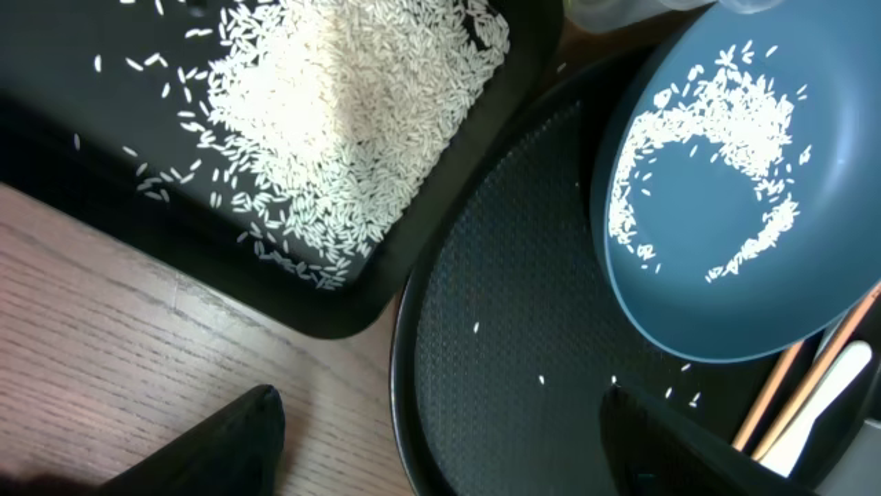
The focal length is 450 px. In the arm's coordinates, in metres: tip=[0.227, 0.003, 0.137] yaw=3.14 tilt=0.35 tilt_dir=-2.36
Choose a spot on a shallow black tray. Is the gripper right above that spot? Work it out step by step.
Shallow black tray: at (57, 32)
Where the gripper would land: (371, 257)
Offset right in the image ~ -0.126 m
Offset up in the image ~ 0.101 m
Image right, in the arm's axes = (cos(yaw), sin(yaw)) = (cos(3.14), sin(3.14)) = (-1.000, 0.002)
Image up, in the arm's axes = (-sin(yaw), cos(yaw)) = (-0.002, -1.000)
Move = offset right * image right + offset up * image up = -0.126 * (-1.000, 0.002) + 0.101 * (-0.002, -1.000) = (0.126, -0.101) m
Goal = tip + move = (0.227, 0.003) + (0.126, -0.101) = (0.353, -0.098) m
Distance to move = sqrt(0.126**2 + (-0.101)**2) = 0.161 m
Lined up (within 0.02 m)? 0.161 >= 0.02, so no
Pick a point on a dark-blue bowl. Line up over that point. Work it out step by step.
Dark-blue bowl: at (730, 317)
Where the gripper would land: (371, 257)
Offset right in the image ~ 0.215 m
Offset up in the image ~ -0.044 m
Image right, in the arm's axes = (cos(yaw), sin(yaw)) = (cos(3.14), sin(3.14)) = (-1.000, 0.002)
Image up, in the arm's axes = (-sin(yaw), cos(yaw)) = (-0.002, -1.000)
Move = offset right * image right + offset up * image up = 0.215 * (-1.000, 0.002) + (-0.044) * (-0.002, -1.000) = (-0.215, 0.044) m
Goal = tip + move = (0.227, 0.003) + (-0.215, 0.044) = (0.012, 0.047) m
Distance to move = sqrt((-0.215)**2 + 0.044**2) = 0.219 m
Lined up before moving (within 0.02 m)? 0.219 >= 0.02, so no
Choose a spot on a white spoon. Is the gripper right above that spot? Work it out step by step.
White spoon: at (781, 456)
Where the gripper would land: (371, 257)
Offset right in the image ~ 0.293 m
Offset up in the image ~ -0.162 m
Image right, in the arm's axes = (cos(yaw), sin(yaw)) = (cos(3.14), sin(3.14)) = (-1.000, 0.002)
Image up, in the arm's axes = (-sin(yaw), cos(yaw)) = (-0.002, -1.000)
Move = offset right * image right + offset up * image up = 0.293 * (-1.000, 0.002) + (-0.162) * (-0.002, -1.000) = (-0.293, 0.163) m
Goal = tip + move = (0.227, 0.003) + (-0.293, 0.163) = (-0.066, 0.166) m
Distance to move = sqrt((-0.293)**2 + 0.163**2) = 0.335 m
Lined up (within 0.02 m)? 0.335 >= 0.02, so no
